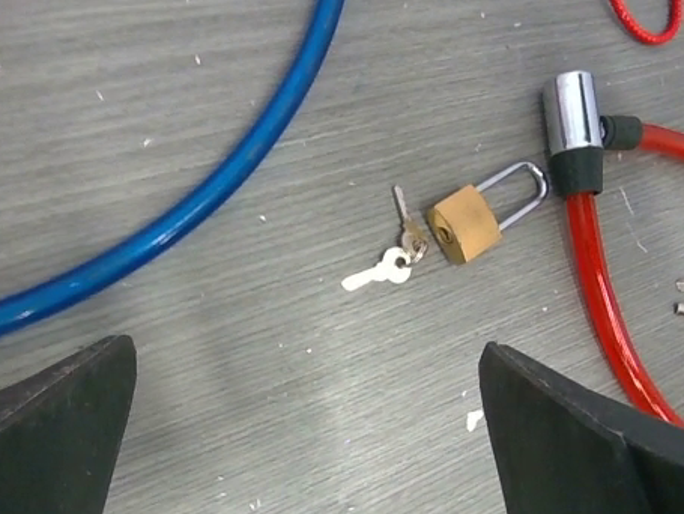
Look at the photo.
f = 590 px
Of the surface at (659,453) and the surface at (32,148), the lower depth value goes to the surface at (659,453).
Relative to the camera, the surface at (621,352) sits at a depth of 12 in.
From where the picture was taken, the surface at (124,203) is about 9 in away.
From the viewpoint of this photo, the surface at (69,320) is 8 in away.
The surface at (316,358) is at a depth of 10 in.
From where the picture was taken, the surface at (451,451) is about 10 in away.
